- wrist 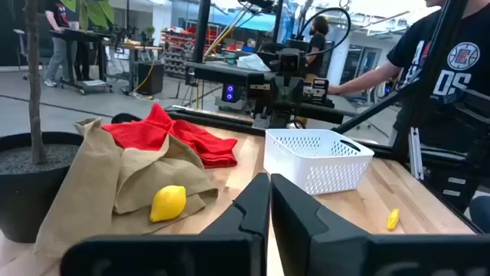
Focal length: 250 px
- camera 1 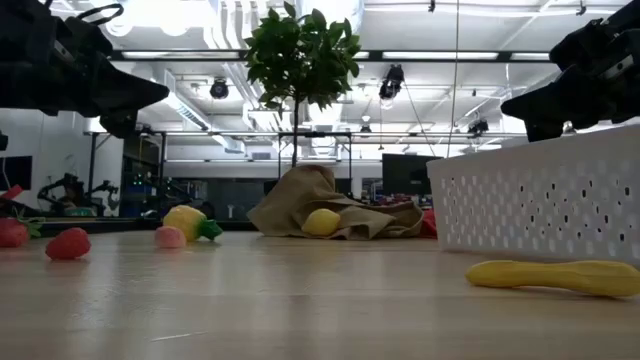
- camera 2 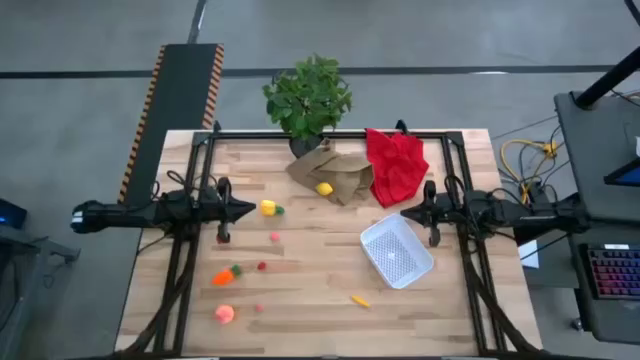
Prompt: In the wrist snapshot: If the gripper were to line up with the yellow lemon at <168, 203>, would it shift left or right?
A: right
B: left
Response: B

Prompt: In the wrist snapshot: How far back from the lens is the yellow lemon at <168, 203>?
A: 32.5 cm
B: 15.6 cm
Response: A

